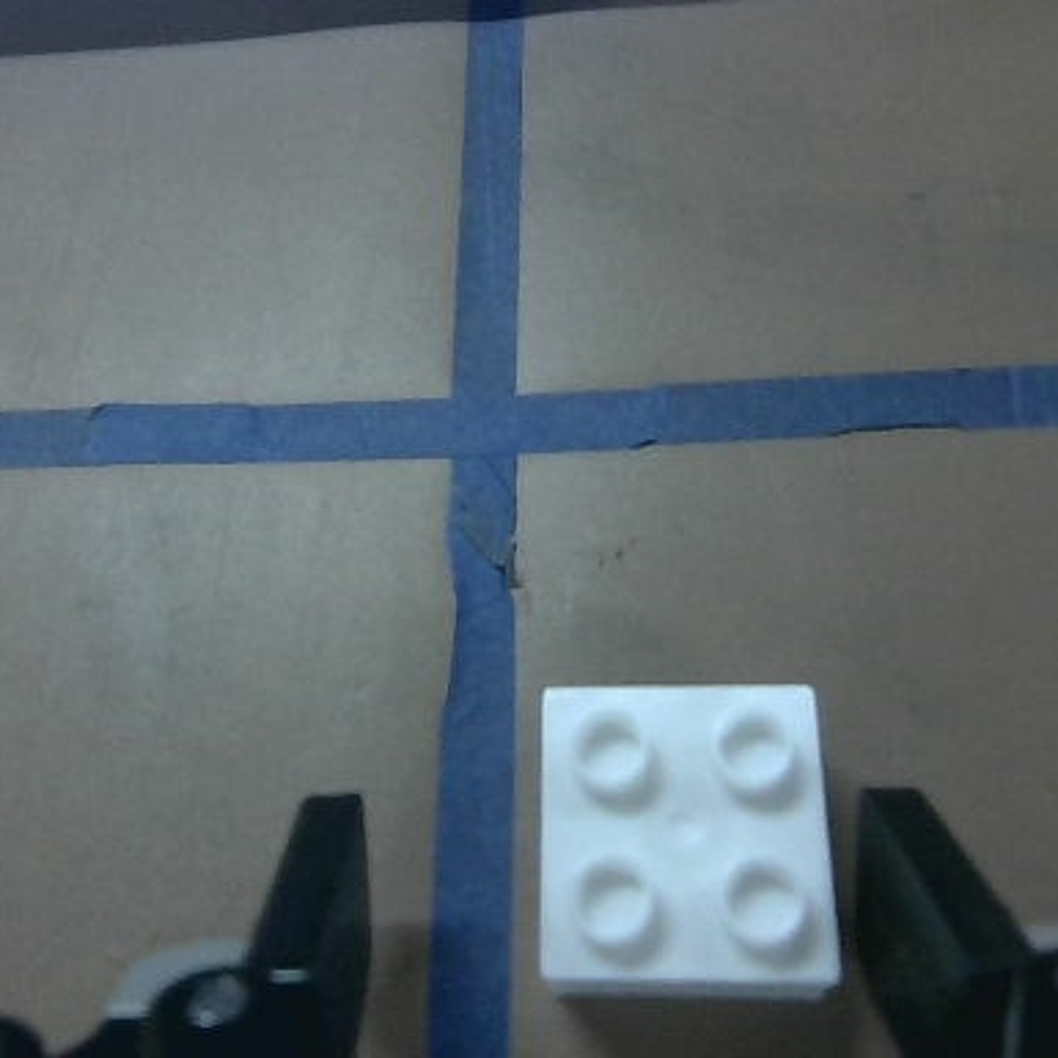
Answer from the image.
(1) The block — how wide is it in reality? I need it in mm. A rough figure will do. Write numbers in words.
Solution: Thirty-one millimetres
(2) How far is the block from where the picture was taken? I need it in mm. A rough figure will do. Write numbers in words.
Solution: One hundred forty-four millimetres
